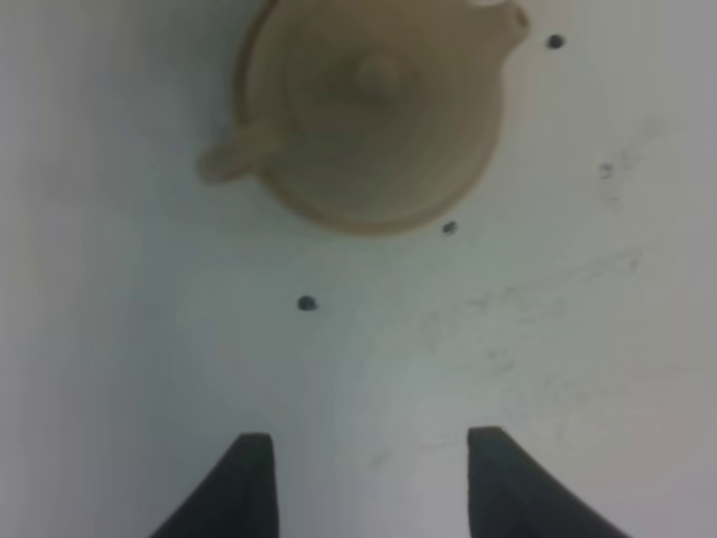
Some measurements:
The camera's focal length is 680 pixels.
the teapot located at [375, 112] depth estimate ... 22.5 centimetres
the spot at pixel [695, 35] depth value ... 28.7 centimetres
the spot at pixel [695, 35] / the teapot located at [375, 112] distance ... 15.5 centimetres
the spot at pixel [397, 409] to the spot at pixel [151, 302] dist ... 11.5 centimetres
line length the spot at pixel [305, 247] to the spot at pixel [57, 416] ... 12.7 centimetres
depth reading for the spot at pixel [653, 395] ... 30.3 centimetres
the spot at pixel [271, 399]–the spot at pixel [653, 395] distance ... 16.8 centimetres
